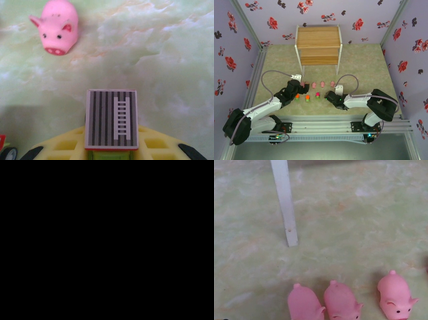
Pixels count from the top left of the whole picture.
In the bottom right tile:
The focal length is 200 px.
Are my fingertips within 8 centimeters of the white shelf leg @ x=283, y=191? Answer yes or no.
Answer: no
